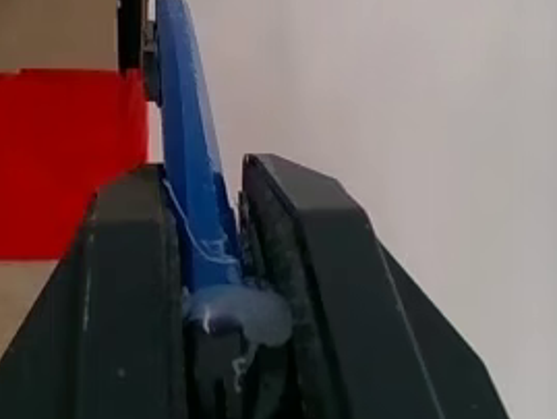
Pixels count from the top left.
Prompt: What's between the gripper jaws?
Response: A long blue object sits between the two dark jaws.

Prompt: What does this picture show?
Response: A close view of dark gripper jaws around a long blue item, with a red area to the left and a pale surface to the right.

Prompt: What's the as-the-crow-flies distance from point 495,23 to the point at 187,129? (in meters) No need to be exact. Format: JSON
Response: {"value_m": 0.22}

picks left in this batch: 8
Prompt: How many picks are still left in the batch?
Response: 8 picks left

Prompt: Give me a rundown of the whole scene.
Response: Two dark gripper jaws reach in from the bottom, with a long blue object between them. There's a bright red patch on the left against a tan background, and a plain pale surface fills the right side.

